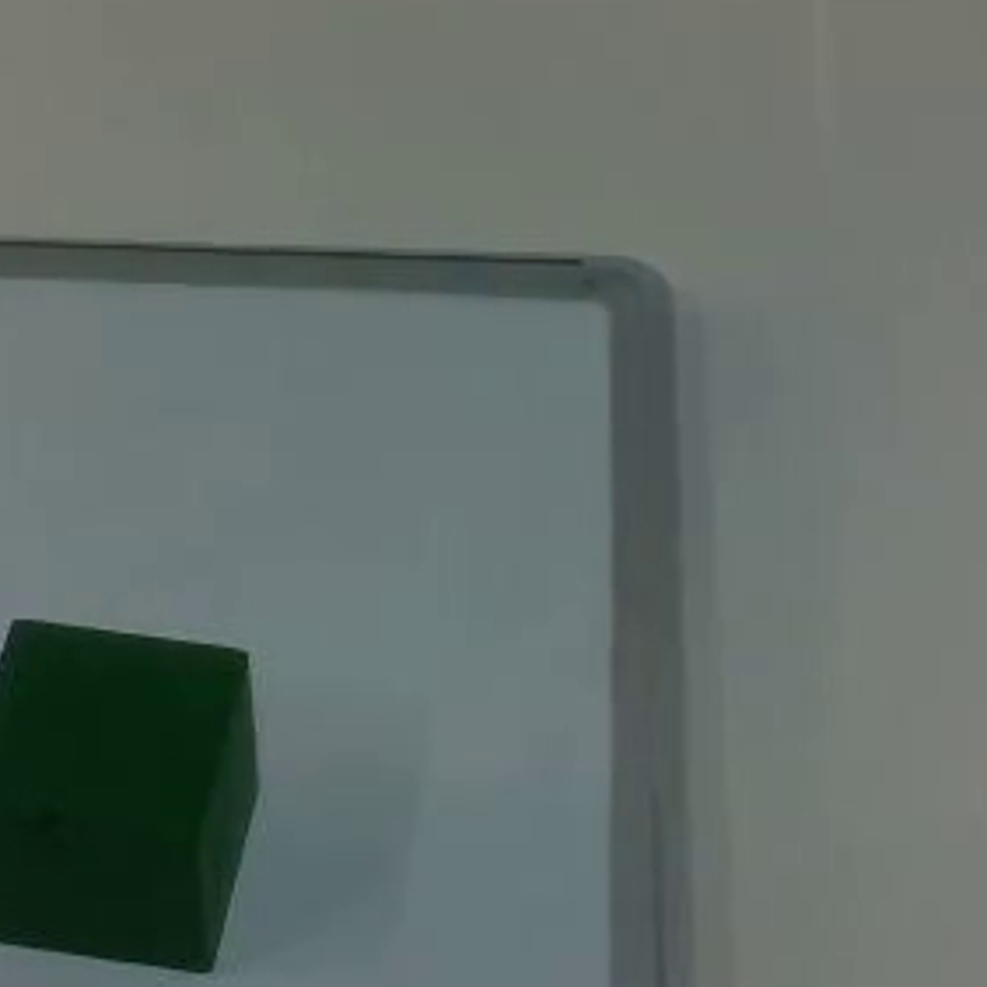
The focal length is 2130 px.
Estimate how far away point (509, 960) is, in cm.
43.1
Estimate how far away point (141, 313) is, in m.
0.570
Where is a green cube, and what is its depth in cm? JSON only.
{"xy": [103, 792], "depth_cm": 39.8}
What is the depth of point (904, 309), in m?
0.565
